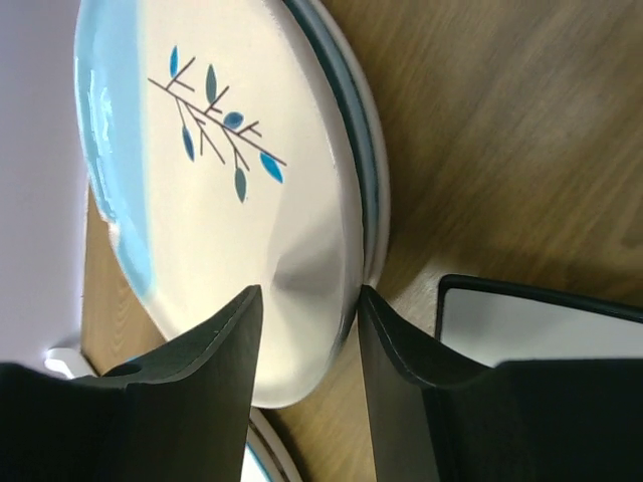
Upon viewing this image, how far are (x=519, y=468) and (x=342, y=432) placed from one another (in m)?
0.20

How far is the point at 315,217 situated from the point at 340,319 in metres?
0.04

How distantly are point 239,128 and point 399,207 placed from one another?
72 millimetres

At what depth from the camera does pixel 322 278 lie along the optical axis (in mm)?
145

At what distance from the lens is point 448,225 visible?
144 millimetres

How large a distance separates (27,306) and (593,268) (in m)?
0.46

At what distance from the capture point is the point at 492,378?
1.44 inches

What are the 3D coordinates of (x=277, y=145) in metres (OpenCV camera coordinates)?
(-0.017, -0.036, 0.147)

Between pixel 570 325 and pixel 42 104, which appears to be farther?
pixel 42 104

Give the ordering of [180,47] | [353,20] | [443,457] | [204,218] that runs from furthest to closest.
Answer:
[204,218] > [180,47] > [353,20] > [443,457]

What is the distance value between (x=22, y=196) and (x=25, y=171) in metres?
0.02

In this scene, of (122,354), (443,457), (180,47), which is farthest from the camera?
(122,354)

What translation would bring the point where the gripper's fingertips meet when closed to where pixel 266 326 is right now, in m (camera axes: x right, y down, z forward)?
(-0.020, 0.018, 0.030)

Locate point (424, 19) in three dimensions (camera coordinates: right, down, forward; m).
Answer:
(0.033, -0.073, 0.128)

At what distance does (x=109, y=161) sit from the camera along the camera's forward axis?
0.788ft

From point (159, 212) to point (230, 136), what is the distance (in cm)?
8.4

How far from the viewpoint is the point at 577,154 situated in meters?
0.11

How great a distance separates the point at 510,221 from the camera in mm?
131

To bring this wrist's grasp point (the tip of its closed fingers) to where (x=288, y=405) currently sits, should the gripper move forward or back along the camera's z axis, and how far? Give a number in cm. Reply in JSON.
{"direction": "forward", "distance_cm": 2.6}

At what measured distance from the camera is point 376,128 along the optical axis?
13.5 centimetres

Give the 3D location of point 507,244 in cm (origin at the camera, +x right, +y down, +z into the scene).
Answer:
(6.2, 0.0, 13.4)

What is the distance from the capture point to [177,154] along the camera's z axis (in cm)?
19.6

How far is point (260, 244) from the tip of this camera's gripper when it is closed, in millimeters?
35

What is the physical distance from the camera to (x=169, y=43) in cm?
17.4

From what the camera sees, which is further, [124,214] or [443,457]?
[124,214]

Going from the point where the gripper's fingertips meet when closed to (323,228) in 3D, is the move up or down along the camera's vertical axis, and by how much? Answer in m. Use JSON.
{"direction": "up", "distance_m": 0.025}

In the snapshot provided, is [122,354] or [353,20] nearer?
[353,20]
